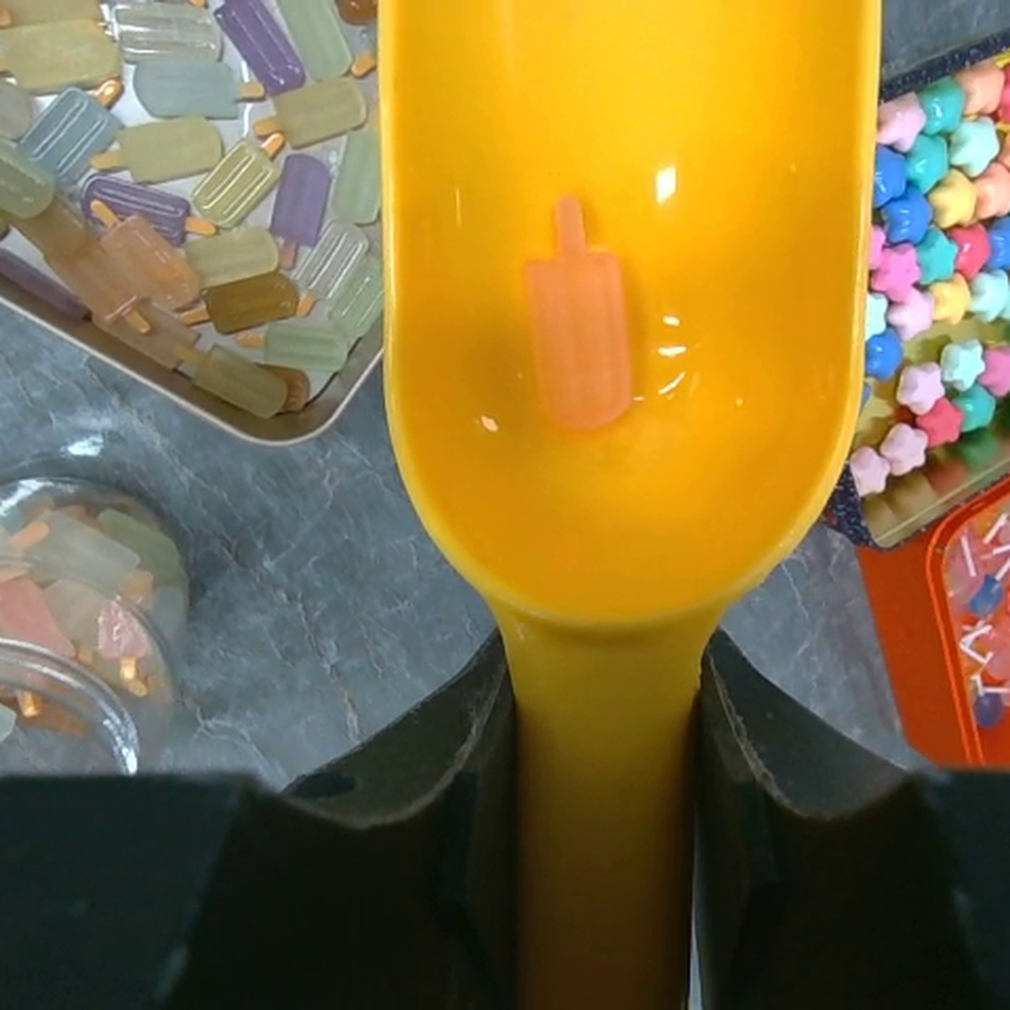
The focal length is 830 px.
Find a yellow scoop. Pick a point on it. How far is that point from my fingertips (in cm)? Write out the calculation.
Where the fingertips would meet: pixel (610, 622), depth ≈ 14.9 cm
Yellow scoop: pixel (674, 146), depth ≈ 11.1 cm
Ahead = object depth - fingertip depth = 11.1 - 14.9 = -3.8 cm
Right of the fingertips ≈ 0.9 cm
Down from the fingertips ≈ -7.0 cm
Total distance = √(ahead² + right² + down²) = √((-3.8)² + 0.9² + (-7.0)²) = 8.0 cm
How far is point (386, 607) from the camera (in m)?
0.319
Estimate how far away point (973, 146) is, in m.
0.348
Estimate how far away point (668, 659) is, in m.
0.104
